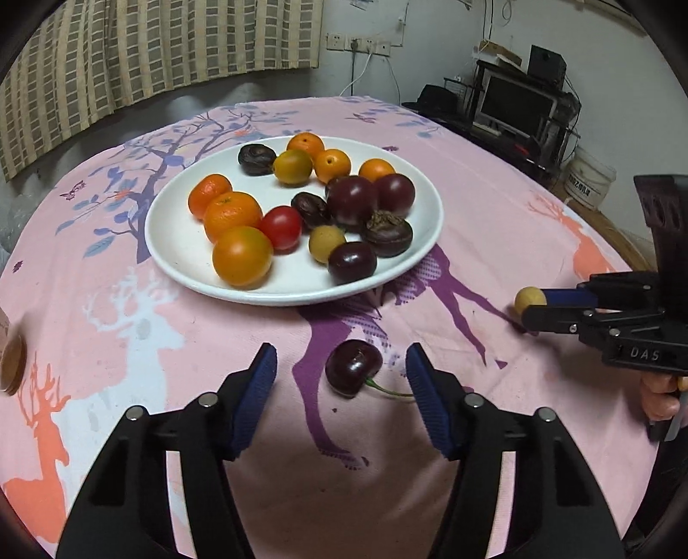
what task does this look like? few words Picking up fruit, likely for the plate
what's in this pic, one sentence A wrist or gripper camera looks over a table with a pink animal-print cloth, where a white plate of small fruits sits behind a dark cherry and a second gripper reaches in from the right.
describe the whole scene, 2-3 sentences A table covered in a pink cloth printed with deer and trees holds a white plate of orange, red, yellow and dark purple fruits, with a dark stemmed cherry on the cloth between the near gripper's open jaws. Another black gripper on the right, with a hand by it, has a small yellowish round item at its tips. Behind the table are a patterned curtain, wall outlets and a black stand with a monitor and speaker, with a white bucket nearby.
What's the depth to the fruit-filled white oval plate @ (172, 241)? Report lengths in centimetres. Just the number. 17.7
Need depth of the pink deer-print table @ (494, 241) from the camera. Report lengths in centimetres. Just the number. 23.0
